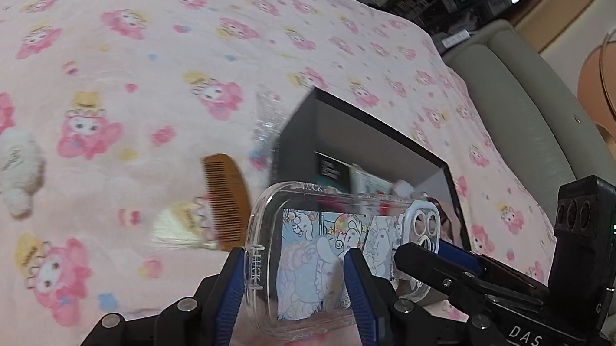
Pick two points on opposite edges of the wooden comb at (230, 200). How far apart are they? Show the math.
Physical size ≈ 4.8 cm
Opposite edges: (209, 204), (249, 197)
Apparent size = √((249 − 209)² + (204 − 197)²) = 41 px
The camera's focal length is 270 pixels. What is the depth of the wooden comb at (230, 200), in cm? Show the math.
Distance from the camera = focal length × physical size ÷ apparent size = 270 × 4.8 ÷ 41 = 31.6 cm
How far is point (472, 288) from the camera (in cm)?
10.9
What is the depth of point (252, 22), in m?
0.520
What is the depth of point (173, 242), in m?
0.250
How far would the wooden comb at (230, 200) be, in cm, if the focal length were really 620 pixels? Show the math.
Distance from the camera = focal length × physical size ÷ apparent size = 620 × 4.8 ÷ 41 = 72.6 cm
